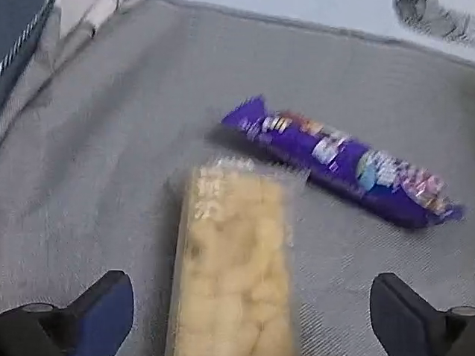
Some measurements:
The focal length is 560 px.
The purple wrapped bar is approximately three centimetres in width.
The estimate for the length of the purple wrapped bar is twelve centimetres.
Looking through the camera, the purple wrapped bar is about twenty-five centimetres away.
